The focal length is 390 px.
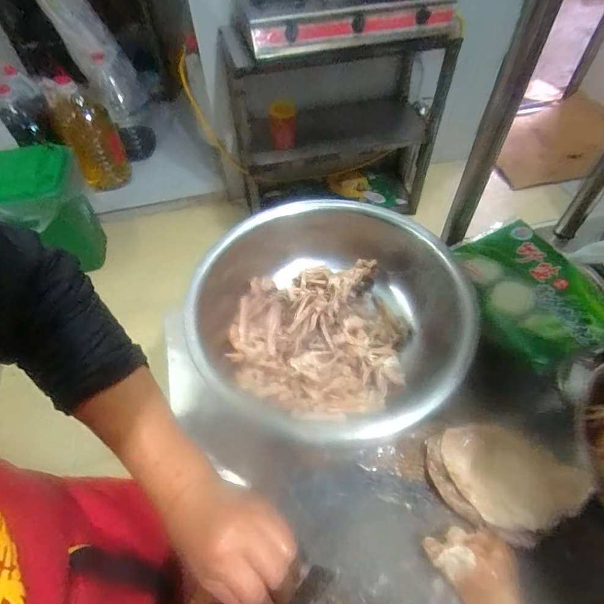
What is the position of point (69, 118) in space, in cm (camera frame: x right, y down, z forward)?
(-112.1, -88.7, 188.6)

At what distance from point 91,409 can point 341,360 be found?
0.986ft

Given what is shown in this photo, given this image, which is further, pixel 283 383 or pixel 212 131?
pixel 212 131

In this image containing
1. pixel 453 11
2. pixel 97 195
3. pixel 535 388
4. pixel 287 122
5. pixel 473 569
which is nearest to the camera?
pixel 473 569

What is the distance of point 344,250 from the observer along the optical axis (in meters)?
0.671

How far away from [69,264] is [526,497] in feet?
1.637

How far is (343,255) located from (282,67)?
0.833 m

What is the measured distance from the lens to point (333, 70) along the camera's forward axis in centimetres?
124.2

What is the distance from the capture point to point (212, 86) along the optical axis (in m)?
1.566

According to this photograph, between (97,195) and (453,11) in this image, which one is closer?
(453,11)

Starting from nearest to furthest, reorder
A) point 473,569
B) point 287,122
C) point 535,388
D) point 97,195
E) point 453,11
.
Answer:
point 473,569
point 535,388
point 453,11
point 287,122
point 97,195

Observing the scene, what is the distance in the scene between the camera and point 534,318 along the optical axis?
525 millimetres

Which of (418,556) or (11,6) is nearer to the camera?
(418,556)

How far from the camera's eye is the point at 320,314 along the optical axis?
0.558m

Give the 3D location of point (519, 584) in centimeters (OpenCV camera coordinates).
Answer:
(19.5, 25.4, 35.2)

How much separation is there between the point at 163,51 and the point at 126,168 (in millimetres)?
681

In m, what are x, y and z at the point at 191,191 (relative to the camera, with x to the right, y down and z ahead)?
(-0.599, -0.596, 2.113)

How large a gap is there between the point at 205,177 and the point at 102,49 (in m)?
0.700

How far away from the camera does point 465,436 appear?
0.417 meters

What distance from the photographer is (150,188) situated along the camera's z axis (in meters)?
2.227

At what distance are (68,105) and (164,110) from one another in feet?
1.404

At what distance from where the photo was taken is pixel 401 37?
3.661 ft

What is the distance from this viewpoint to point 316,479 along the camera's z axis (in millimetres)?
423
